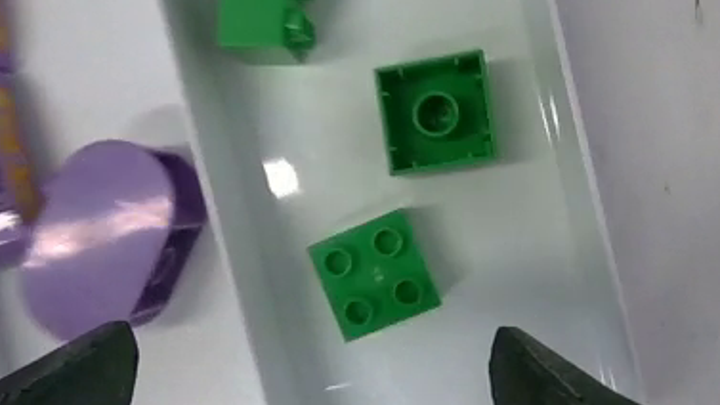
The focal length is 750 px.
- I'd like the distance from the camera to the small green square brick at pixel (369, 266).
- 22.5 centimeters
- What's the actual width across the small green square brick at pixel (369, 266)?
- 3.2 centimeters
